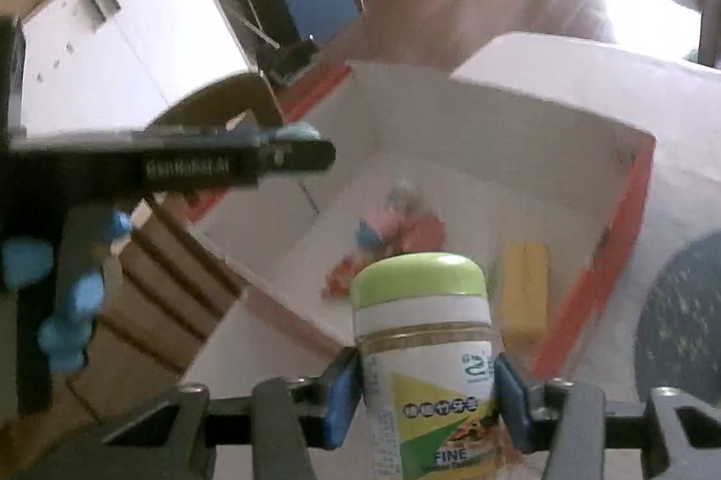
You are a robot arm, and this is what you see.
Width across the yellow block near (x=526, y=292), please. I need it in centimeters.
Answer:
About 3.2 centimeters across.
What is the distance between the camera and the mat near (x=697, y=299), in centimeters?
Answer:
Close to 32.0 centimeters.
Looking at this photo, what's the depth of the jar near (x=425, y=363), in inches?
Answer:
Close to 4.6 inches.
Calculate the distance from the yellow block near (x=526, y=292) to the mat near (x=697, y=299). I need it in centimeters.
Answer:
About 13.8 centimeters.
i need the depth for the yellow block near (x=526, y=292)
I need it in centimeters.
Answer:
Close to 31.5 centimeters.
